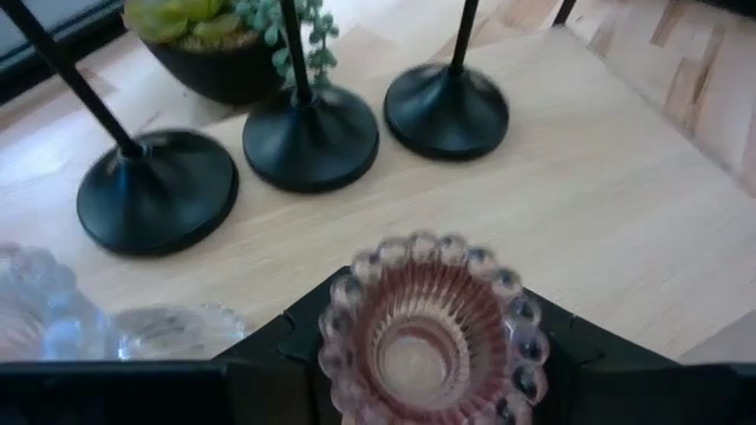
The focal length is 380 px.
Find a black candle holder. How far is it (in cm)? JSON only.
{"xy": [444, 104], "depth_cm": 19.6}
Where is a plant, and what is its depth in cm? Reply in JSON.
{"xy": [193, 24], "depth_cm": 21.3}
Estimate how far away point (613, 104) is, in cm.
22.8
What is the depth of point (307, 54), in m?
0.26
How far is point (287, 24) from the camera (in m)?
0.14
